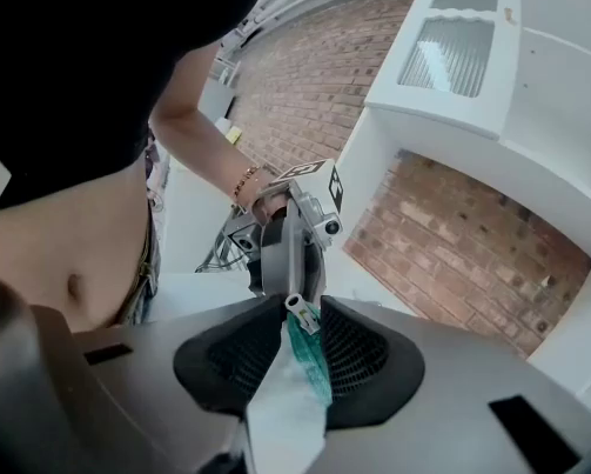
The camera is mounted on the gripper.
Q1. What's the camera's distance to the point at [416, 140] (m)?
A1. 0.37

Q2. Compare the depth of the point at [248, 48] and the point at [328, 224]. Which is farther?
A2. point at [248, 48]

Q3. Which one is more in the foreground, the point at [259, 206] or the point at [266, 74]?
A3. point at [259, 206]

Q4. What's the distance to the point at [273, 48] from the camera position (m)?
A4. 1.31

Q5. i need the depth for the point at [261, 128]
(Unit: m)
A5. 1.30

